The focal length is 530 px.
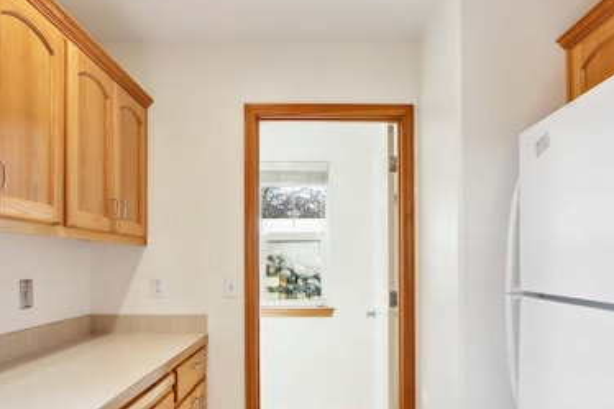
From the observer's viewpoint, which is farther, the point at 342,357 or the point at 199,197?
the point at 342,357

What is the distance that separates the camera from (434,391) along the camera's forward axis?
89.6 inches

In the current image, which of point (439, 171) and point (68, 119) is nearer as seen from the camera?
point (68, 119)

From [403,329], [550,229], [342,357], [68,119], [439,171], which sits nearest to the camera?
[550,229]

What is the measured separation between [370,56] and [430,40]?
406 millimetres

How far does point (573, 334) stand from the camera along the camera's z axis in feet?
4.55

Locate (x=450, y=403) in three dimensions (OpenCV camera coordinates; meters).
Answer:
(0.56, 0.78, 1.99)

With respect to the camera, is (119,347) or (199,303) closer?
(119,347)

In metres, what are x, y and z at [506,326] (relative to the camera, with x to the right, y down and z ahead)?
(0.71, 0.43, 1.83)

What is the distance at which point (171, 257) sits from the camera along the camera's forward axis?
2.73 meters

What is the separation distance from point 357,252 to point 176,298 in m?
1.96

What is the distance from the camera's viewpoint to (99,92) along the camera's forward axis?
2178 mm

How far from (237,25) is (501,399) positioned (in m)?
2.05

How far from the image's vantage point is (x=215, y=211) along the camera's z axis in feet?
9.03

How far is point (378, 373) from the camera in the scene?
124 inches

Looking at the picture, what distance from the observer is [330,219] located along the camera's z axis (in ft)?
14.3

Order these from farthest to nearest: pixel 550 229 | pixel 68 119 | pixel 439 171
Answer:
pixel 439 171 > pixel 68 119 > pixel 550 229

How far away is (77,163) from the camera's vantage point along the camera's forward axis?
76.5 inches

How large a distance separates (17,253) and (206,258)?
896 millimetres

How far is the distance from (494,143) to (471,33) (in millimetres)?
419

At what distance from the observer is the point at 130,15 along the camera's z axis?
101 inches

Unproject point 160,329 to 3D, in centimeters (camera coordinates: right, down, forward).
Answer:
(-75, 64, 266)

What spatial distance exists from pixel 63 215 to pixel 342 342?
2.88 meters
